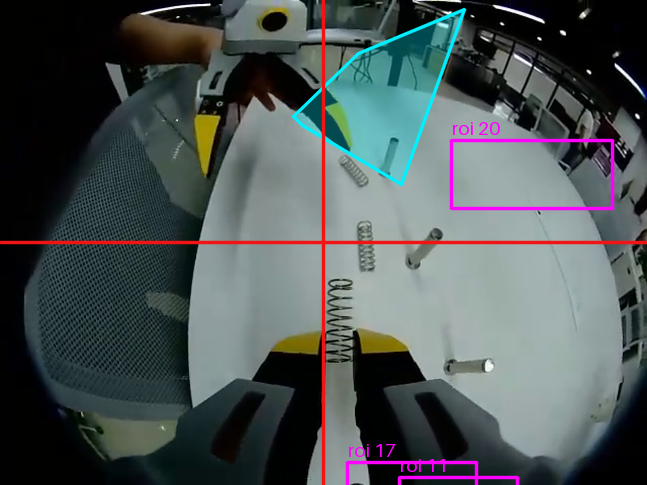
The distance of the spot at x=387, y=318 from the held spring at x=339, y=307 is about five centimetres.
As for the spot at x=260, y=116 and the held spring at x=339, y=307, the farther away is the spot at x=260, y=116.
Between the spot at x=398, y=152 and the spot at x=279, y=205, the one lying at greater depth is the spot at x=398, y=152.
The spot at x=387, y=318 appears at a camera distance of eighteen centimetres.
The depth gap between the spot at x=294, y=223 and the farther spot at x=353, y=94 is twenty-two centimetres.
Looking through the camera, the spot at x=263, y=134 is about thirty-two centimetres away.
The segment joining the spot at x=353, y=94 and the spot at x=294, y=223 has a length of forty-two centimetres.
